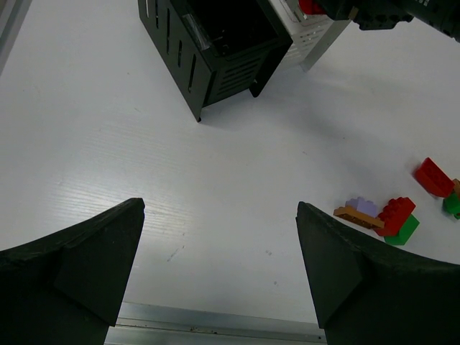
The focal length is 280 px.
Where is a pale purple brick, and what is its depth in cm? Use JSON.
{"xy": [360, 204], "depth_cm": 40.1}
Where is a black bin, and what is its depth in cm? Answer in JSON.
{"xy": [214, 57], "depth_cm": 28.6}
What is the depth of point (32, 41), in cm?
37.8
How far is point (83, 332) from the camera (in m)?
0.091
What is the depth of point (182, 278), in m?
0.356
